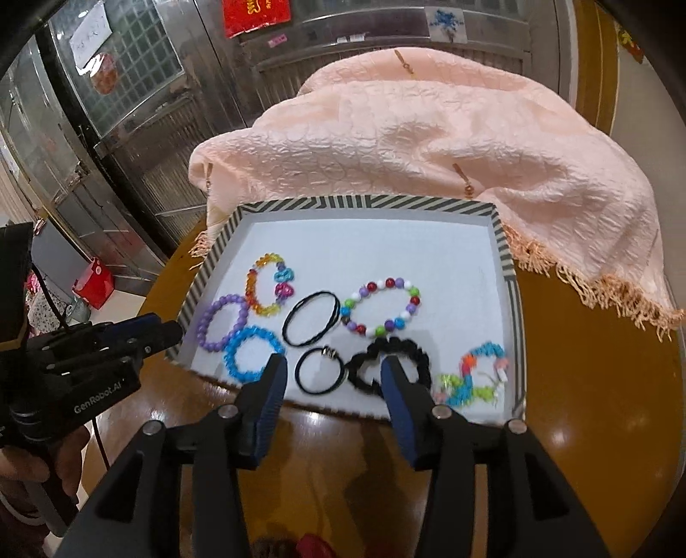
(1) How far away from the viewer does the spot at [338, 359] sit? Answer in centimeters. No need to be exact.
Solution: It's about 23 cm away.
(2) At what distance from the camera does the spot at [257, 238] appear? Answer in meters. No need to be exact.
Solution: 0.34 m.
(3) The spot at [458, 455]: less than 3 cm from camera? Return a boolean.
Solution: false
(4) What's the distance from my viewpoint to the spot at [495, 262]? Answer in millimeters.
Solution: Close to 238 mm.
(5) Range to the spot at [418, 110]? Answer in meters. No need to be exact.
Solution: Its depth is about 0.28 m.
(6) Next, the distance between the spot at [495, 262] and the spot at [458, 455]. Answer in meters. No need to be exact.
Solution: Approximately 0.24 m.
